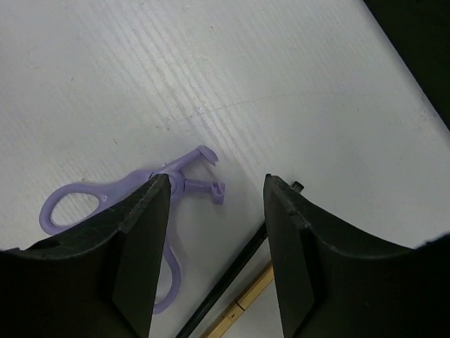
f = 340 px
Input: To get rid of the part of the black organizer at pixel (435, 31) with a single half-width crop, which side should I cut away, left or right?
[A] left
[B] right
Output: B
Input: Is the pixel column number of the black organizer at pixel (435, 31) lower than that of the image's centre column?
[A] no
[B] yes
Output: A
